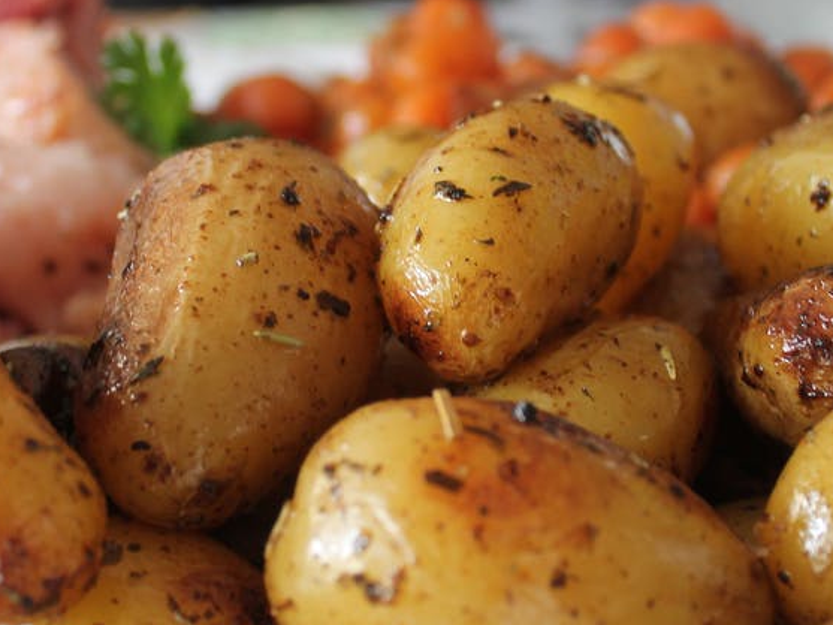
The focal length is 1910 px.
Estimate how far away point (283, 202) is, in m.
0.204
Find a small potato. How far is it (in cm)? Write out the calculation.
Location: (509, 570)
Edge pixels: (278, 524), (766, 621)
Span in the image = sqrt((766 - 278)**2 + (621 - 524)**2) = 498 px
Physical span ~ 4.6 cm
Depth = focal length * physical span / span in the image = 1910 * 4.6 / 498 = 17.6 cm
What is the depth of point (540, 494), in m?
0.177
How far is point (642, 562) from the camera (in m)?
0.178
